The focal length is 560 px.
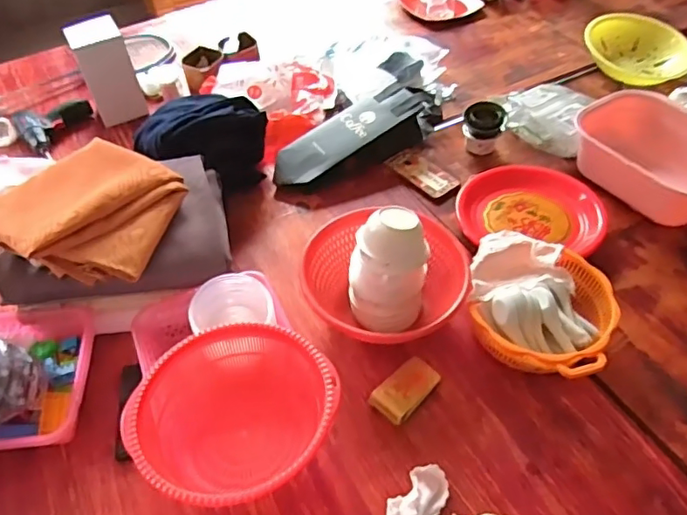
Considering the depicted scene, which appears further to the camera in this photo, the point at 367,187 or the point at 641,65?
the point at 641,65

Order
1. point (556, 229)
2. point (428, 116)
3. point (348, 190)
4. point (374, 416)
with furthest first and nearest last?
1. point (428, 116)
2. point (348, 190)
3. point (556, 229)
4. point (374, 416)

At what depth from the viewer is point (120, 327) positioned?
84.1cm

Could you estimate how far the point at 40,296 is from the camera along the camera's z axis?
2.718 ft

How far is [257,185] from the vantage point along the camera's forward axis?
3.686ft

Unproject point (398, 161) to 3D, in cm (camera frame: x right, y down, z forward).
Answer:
(11.4, -19.9, 117.2)

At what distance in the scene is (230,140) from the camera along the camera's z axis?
3.464 feet

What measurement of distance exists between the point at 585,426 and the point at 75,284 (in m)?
0.765

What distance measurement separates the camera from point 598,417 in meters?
0.796

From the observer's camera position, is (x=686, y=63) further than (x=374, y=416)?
Yes

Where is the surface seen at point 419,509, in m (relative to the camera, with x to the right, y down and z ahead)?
(0.094, 0.310, 0.696)

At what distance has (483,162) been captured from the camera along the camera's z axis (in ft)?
3.940

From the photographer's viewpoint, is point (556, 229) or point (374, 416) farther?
point (556, 229)

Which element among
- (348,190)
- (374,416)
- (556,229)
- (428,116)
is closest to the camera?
(374,416)

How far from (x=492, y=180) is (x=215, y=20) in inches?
40.35

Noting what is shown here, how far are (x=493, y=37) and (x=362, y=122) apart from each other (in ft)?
1.898

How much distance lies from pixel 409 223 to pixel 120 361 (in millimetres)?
477

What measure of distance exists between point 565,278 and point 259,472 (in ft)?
1.734

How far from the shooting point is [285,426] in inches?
27.97

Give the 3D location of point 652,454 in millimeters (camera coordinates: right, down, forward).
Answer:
(413, 263, 759)

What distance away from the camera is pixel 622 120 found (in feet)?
3.857

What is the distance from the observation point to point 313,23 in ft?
5.255

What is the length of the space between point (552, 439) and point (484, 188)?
466mm
